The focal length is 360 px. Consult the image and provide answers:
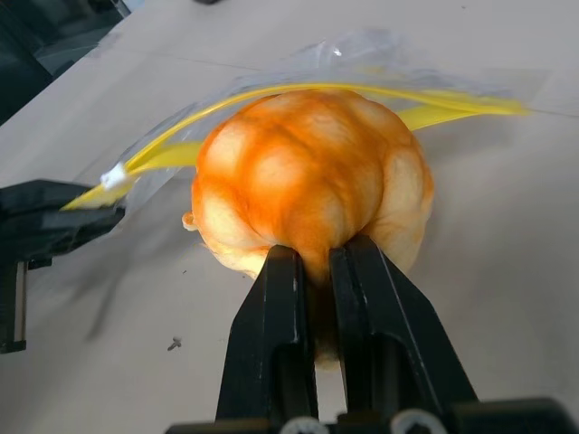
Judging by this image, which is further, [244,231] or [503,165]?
[503,165]

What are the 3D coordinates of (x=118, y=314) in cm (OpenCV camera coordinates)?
(-9.8, 5.7, 21.0)

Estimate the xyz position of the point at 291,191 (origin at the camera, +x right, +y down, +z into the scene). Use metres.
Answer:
(0.002, -0.006, 0.076)

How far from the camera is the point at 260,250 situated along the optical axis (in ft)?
0.296

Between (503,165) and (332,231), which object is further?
(503,165)

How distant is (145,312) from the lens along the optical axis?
204mm

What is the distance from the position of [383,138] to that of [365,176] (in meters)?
0.017

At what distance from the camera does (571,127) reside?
0.542ft

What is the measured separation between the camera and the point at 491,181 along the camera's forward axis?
0.538 ft

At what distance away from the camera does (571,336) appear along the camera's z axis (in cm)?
12.1

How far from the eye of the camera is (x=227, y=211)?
0.088 meters

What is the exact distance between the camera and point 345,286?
0.069 m

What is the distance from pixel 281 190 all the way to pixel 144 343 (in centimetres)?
15.6

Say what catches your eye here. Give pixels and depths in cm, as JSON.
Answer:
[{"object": "orange snack", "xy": [308, 176], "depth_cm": 7.6}]

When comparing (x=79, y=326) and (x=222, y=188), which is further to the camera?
(x=79, y=326)

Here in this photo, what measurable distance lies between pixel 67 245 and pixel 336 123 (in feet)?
0.473

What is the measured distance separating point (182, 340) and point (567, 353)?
0.536 feet

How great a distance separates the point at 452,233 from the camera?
0.156 m
